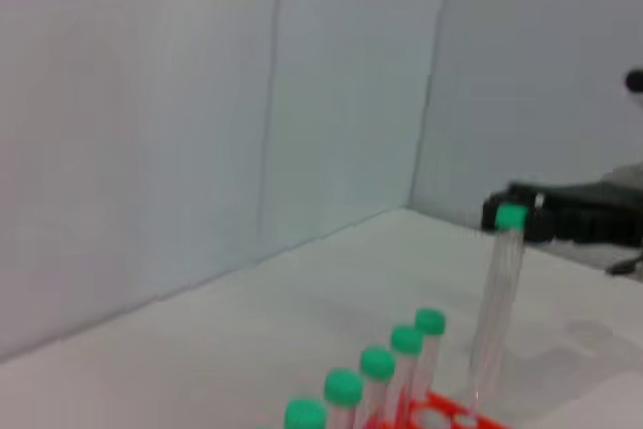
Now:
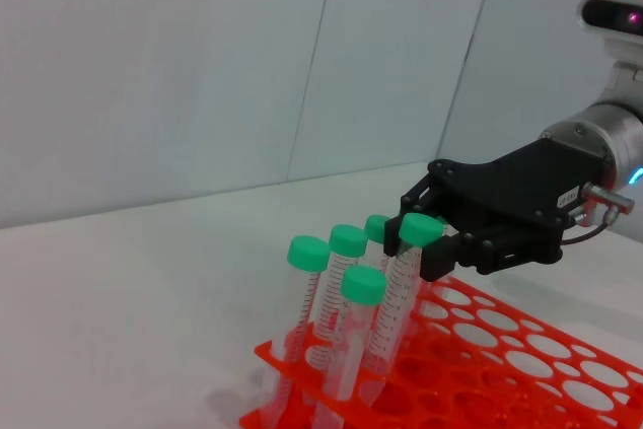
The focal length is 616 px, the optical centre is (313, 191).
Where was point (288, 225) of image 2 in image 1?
[258, 323]
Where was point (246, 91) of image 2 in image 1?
[199, 187]
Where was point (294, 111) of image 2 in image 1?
[254, 193]
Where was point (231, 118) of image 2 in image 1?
[186, 216]
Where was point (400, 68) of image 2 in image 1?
[360, 127]
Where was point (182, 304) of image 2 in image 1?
out of view
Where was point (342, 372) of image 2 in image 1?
out of view
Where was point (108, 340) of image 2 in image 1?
out of view
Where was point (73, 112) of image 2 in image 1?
[9, 253]
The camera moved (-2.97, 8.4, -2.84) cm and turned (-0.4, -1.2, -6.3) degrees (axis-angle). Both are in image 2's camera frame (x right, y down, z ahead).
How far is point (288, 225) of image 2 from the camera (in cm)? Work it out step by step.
Same point in image 1: (258, 323)
Lens distortion: small
Without the rotation = (258, 323) rotated by (0.4, 1.2, 6.3) degrees = (257, 312)
Parallax in y = 312 - 225 = 87 px
Pixels from centre = 312 - 191 = 121 px
Depth = (focal length · move down - pixels from centre · move ahead) / parallax = (616 · 8.4 - 121 · (-2.84)) / 87 = (5174.4 - (-343.64)) / 87 = 5518.04 / 87 = 63.4 cm
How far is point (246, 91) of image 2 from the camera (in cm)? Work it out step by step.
Same point in image 1: (199, 187)
Lens distortion: small
Without the rotation = (199, 187) rotated by (0.4, 1.2, 6.3) degrees = (214, 171)
Parallax in y = 171 - 91 = 80 px
Pixels from centre = 171 - 191 = -20 px
Depth = (focal length · move down - pixels from centre · move ahead) / parallax = (616 · 8.4 - (-20) · (-2.84)) / 80 = (5174.4 - 56.8) / 80 = 5117.6 / 80 = 64.0 cm
